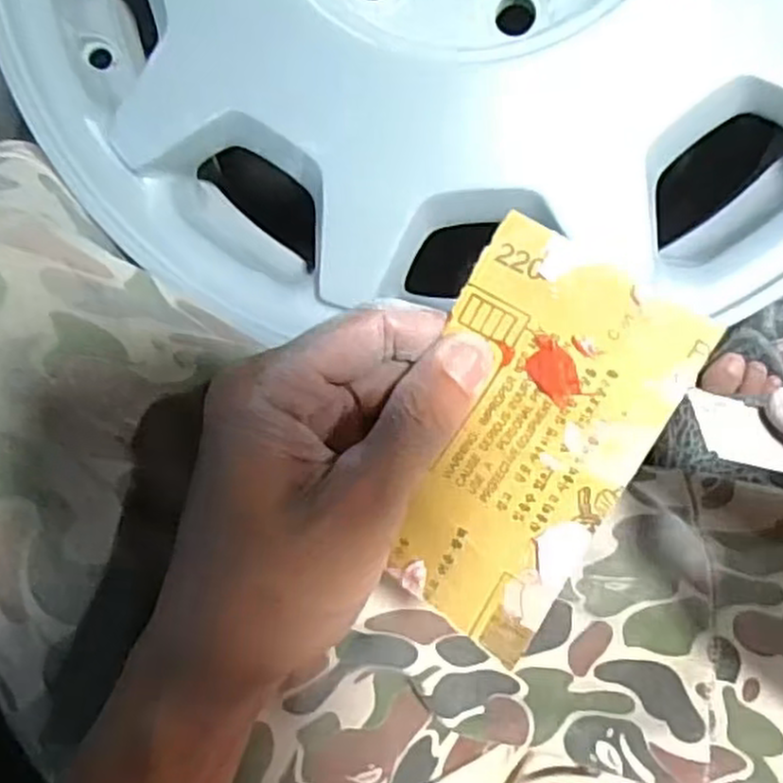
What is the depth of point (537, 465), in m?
0.211
